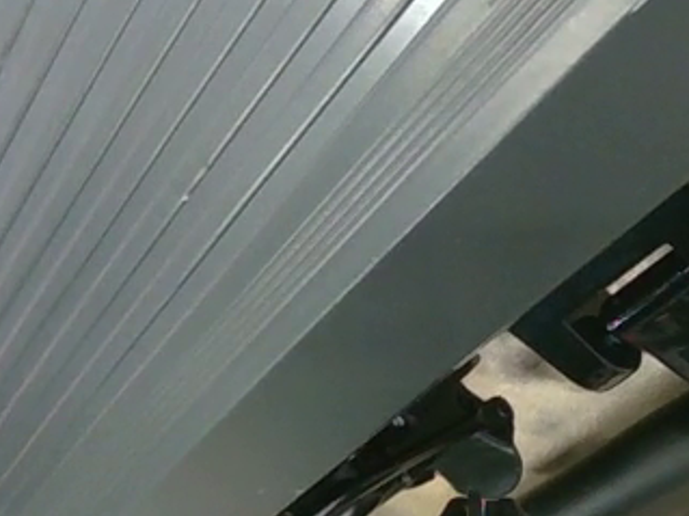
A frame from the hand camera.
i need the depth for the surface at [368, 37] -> 7.5 cm
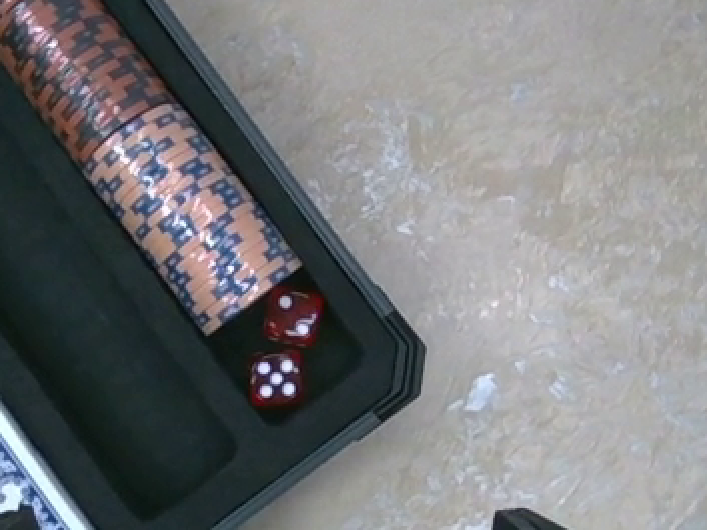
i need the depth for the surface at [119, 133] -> 27.1 cm
